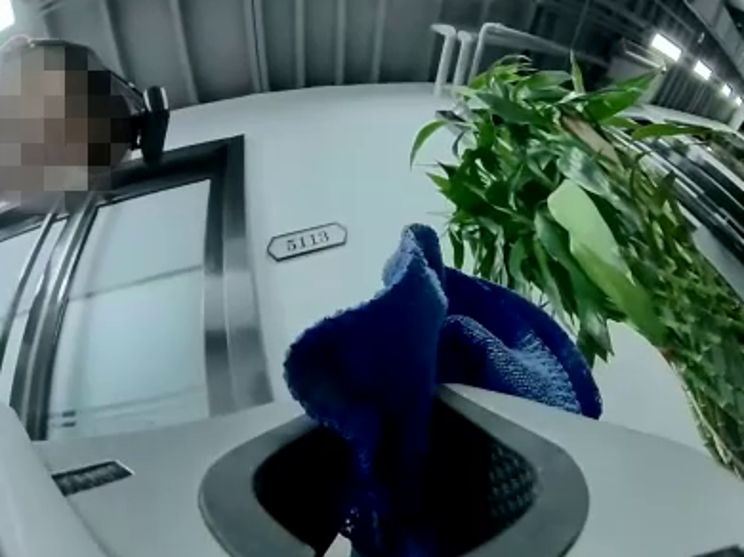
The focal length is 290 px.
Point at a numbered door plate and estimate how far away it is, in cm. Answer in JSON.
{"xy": [323, 237], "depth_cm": 95.4}
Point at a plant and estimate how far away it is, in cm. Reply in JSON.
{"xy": [561, 216], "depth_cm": 36.7}
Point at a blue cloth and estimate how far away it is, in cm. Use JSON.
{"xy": [367, 372], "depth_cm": 7.6}
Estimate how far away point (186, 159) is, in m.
1.219
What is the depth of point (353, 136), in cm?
145.9
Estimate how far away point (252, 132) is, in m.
1.426
